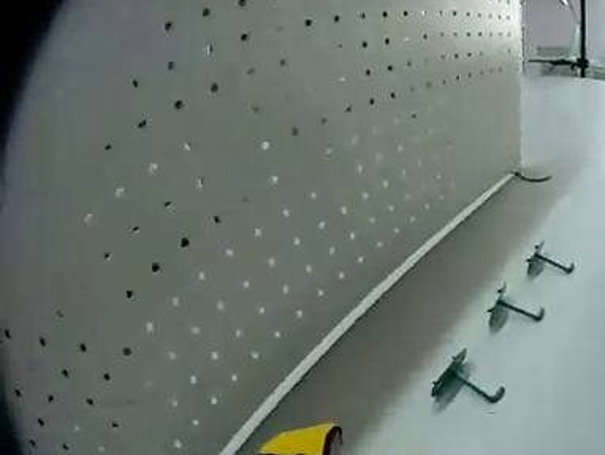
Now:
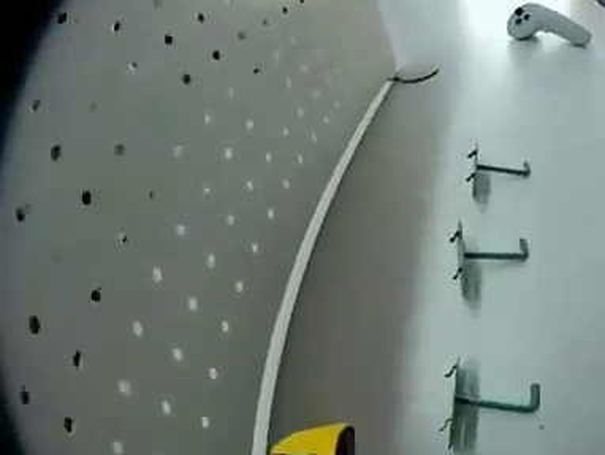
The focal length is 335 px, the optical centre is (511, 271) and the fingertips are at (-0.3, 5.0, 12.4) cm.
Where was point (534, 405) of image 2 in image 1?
[496, 398]
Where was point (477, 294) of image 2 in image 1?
[498, 328]
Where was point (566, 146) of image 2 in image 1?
out of view
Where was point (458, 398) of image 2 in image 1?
[451, 372]
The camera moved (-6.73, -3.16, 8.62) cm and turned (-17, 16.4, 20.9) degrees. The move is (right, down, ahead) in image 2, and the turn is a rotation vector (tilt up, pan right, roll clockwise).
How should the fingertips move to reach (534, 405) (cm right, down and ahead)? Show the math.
Match in image 1: (496, 398)
Lens distortion: small
Without the rotation = (496, 398) rotated by (17, -16.4, -20.9) degrees = (430, 311)
Shift in x = 430 - 534 = -104 px
Pixels from centre = 430 - 511 = -81 px
Depth = (focal length · move right - pixels from centre · move ahead) / shift = (335 · (-6.73) - (-81) · 8.62) / (-104) = (-2254.55 - (-698.22)) / (-104) = -1556.33 / (-104) = 15.0 cm
Right of the camera ≈ 1.1 cm
Down from the camera ≈ 6.3 cm
Offset = (right, down, depth) - fingertips = (1.1, 6.3, 15.0) - (-0.3, 5.0, 12.4) = (1.4, 1.3, 2.6) cm
Between the fingers? no
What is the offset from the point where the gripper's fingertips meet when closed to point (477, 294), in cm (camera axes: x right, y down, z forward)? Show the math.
Match in image 1: (498, 328)
Lens distortion: small
Without the rotation = (498, 328) rotated by (17, -16.4, -20.9) degrees = (404, 249)
Shift in x = 404 - 477 = -73 px
Pixels from centre = 404 - 511 = -107 px
Depth = (focal length · move right - pixels from centre · move ahead) / shift = (335 · (-6.73) - (-107) · 8.62) / (-73) = (-2254.55 - (-922.34)) / (-73) = -1332.21 / (-73) = 18.2 cm
Right of the camera = (x - centre x) · depth / focal length = (477 - 511) · 18.2 / 335 = -1.8 cm
Down from the camera = (y - centre y) · depth / focal length = (294 - 271) · 18.2 / 335 = 1.2 cm
Offset = (right, down, depth) - fingertips = (-1.8, 1.2, 18.2) - (-0.3, 5.0, 12.4) = (-1.5, -3.8, 5.8) cm
Between the fingers? no
